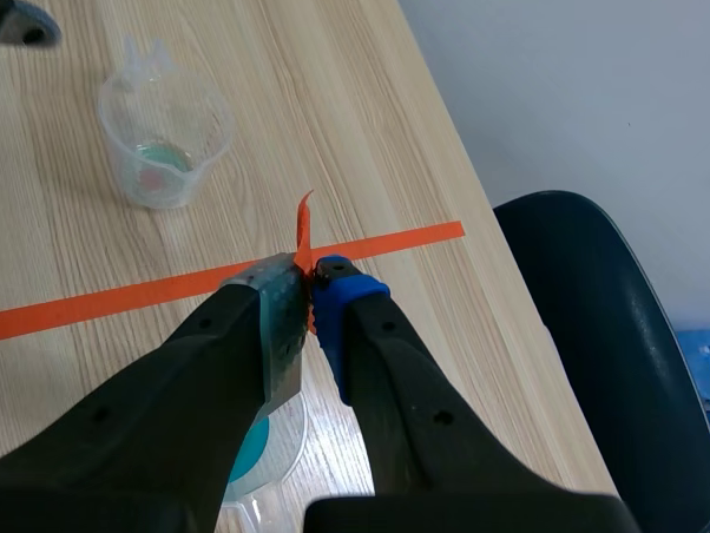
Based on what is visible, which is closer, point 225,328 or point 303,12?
point 225,328

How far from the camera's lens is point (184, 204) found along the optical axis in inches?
15.84

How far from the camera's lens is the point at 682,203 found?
1.211 metres

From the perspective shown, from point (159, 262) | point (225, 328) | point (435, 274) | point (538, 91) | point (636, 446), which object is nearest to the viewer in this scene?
point (225, 328)

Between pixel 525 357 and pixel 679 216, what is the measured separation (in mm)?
1043

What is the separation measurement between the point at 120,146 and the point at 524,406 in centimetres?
45.8

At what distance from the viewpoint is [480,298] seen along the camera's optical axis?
526 millimetres

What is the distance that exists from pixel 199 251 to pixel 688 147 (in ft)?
3.770

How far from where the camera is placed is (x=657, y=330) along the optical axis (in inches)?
21.50

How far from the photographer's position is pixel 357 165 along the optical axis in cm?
51.4

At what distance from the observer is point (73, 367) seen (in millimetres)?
327

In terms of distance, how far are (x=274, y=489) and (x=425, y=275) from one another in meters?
0.259

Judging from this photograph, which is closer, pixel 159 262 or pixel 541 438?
pixel 159 262

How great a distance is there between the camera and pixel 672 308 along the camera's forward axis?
167.8 centimetres

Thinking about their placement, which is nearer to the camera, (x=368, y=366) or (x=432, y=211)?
(x=368, y=366)

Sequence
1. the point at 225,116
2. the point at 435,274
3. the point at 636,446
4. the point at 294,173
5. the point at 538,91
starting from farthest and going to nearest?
1. the point at 538,91
2. the point at 636,446
3. the point at 435,274
4. the point at 294,173
5. the point at 225,116

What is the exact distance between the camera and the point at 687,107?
0.965m

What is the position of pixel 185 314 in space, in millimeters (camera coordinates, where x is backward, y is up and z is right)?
(-375, -39, -138)

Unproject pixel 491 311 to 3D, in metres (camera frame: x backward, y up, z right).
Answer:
(-0.526, -0.052, 0.155)

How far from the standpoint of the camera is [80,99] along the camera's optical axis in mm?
399

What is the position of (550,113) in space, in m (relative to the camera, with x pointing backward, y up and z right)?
(-1.052, 0.352, 0.449)

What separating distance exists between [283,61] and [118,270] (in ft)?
0.987

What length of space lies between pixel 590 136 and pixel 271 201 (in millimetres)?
931
